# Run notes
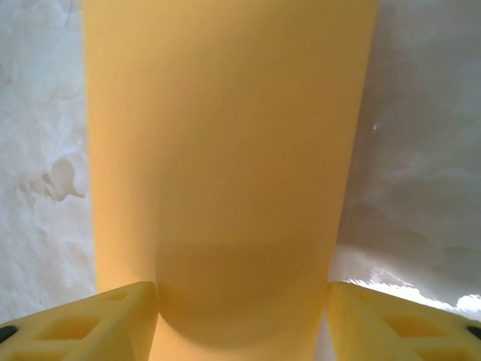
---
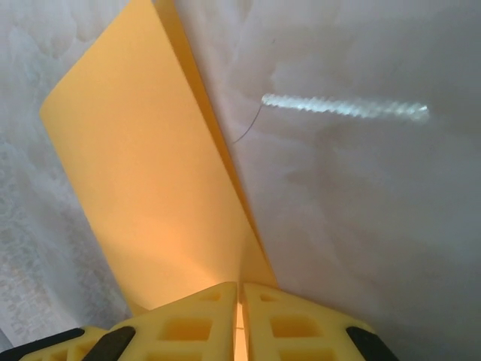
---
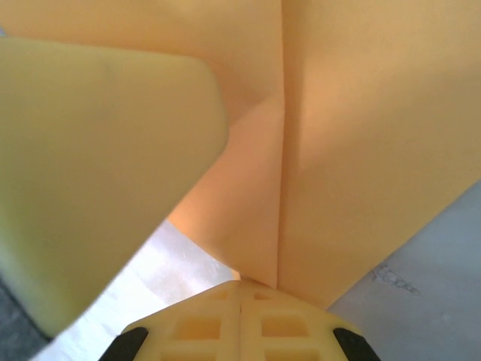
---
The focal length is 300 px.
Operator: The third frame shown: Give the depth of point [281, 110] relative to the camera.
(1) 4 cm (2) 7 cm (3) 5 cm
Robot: 2
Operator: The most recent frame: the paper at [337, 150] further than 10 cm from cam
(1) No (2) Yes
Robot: 1
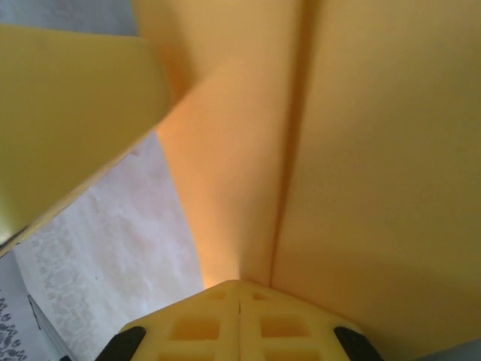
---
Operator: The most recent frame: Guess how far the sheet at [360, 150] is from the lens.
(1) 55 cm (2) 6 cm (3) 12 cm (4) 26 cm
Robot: 2
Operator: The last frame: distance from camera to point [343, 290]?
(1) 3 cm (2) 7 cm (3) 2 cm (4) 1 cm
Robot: 2
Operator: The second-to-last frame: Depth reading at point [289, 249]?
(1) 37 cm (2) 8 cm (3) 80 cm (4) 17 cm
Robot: 2
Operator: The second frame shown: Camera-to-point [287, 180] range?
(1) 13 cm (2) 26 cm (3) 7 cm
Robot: 3
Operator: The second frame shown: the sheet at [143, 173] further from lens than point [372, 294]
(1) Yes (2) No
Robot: 1
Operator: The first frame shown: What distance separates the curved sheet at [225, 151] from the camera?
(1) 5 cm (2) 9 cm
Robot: 2
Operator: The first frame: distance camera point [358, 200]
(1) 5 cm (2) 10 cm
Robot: 2
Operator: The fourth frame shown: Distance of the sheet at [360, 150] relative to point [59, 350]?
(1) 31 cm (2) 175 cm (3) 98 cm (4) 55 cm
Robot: 4
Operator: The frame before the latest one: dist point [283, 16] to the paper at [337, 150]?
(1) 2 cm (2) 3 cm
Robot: 2
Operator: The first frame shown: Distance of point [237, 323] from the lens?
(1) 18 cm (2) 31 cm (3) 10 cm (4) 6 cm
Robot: 3
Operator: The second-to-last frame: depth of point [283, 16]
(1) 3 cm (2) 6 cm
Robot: 2
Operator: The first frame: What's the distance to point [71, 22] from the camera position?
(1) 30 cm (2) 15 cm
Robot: 2
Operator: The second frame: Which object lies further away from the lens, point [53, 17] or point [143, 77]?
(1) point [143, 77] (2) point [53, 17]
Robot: 2
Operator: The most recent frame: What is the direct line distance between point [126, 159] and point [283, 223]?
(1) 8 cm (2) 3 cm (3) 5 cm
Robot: 1
